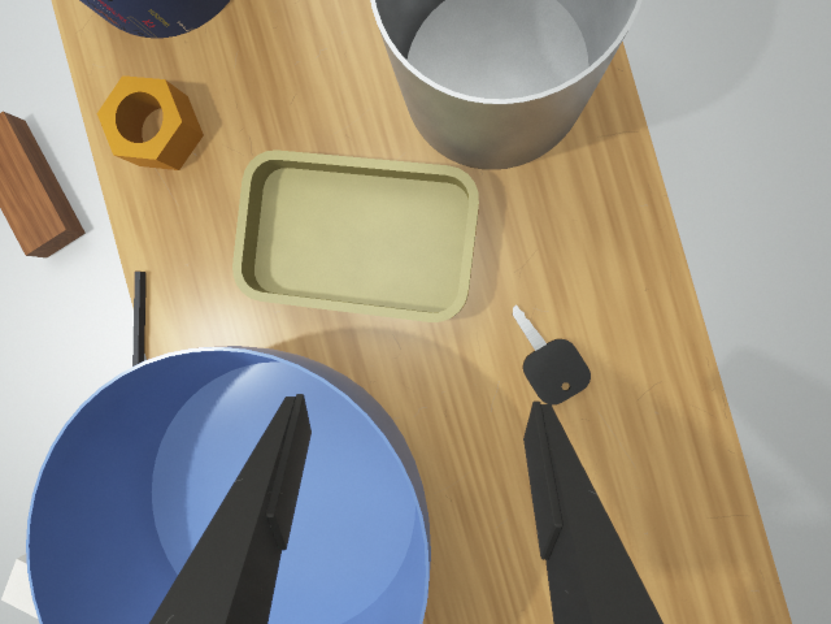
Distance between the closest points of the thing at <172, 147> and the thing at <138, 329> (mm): 54 millimeters
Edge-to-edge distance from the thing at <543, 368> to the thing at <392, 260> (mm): 22 millimeters
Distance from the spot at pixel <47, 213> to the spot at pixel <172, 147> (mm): 75 millimeters
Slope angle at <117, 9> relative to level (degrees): 89°
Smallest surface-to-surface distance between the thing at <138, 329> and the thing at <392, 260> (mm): 55 millimeters
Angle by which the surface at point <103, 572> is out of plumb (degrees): 10°
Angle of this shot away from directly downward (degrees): 6°
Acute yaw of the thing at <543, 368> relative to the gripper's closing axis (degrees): 56°
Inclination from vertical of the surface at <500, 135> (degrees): 0°
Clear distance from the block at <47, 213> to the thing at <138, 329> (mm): 37 millimeters
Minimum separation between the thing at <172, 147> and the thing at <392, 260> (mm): 38 millimeters
